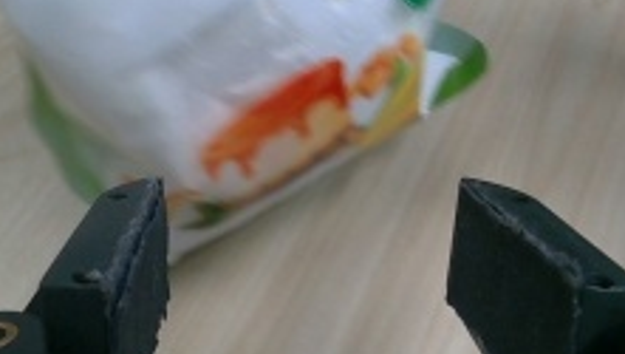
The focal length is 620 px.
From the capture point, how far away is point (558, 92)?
27.2cm

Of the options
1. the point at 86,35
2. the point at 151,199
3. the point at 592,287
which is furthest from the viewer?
the point at 86,35

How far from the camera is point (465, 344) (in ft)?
0.63

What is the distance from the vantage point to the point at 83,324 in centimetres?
6.9

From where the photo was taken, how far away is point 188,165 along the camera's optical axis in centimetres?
14.9

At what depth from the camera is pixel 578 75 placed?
0.921 ft

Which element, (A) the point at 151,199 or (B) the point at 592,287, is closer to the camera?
(B) the point at 592,287

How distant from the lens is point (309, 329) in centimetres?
18.8

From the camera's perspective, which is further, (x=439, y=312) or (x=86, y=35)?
(x=439, y=312)

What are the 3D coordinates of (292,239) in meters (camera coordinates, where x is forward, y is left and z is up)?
(0.207, 0.007, -0.021)

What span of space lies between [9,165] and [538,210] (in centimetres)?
18.3

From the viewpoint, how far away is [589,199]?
0.778ft

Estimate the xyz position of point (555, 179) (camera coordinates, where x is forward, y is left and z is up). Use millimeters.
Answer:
(241, -91, -1)

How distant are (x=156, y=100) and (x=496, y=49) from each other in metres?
0.19

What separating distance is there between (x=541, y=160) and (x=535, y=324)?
0.577 feet

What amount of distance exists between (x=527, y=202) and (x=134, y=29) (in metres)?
0.09

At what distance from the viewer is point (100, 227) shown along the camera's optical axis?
83 millimetres

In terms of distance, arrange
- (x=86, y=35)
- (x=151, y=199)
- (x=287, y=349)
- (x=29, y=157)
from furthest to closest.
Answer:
1. (x=29, y=157)
2. (x=287, y=349)
3. (x=86, y=35)
4. (x=151, y=199)

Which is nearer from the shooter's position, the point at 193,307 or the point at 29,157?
the point at 193,307

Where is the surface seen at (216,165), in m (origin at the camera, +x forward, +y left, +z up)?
(0.154, 0.025, 0.003)

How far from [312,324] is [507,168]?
10.2 centimetres

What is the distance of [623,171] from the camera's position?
24.8cm

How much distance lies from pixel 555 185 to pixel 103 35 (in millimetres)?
178
